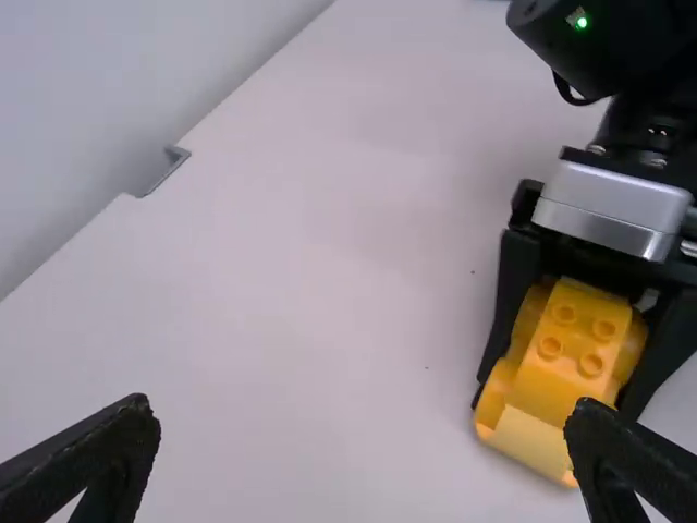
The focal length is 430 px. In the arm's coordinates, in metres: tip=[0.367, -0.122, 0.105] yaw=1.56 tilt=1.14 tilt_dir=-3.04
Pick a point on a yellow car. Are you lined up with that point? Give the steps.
Yellow car: at (566, 354)
Where the gripper would land if lowered vertically: (430, 515)
Offset right in the image: about 0.070 m
Offset up in the image: about 0.054 m
Image right, in the arm's axes = (cos(yaw), sin(yaw)) = (cos(1.56), sin(1.56)) = (0.011, 1.000)
Image up, in the arm's axes = (-sin(yaw), cos(yaw)) = (-1.000, 0.011)
Move = offset right * image right + offset up * image up = 0.070 * (0.011, 1.000) + 0.054 * (-1.000, 0.011) = (-0.053, 0.071) m
Goal = tip + move = (0.367, -0.122) + (-0.053, 0.071) = (0.314, -0.051) m
Distance to move = sqrt((-0.053)^2 + 0.071^2) = 0.089 m
Lined up (within 0.02 m)? 0.089 >= 0.02, so no
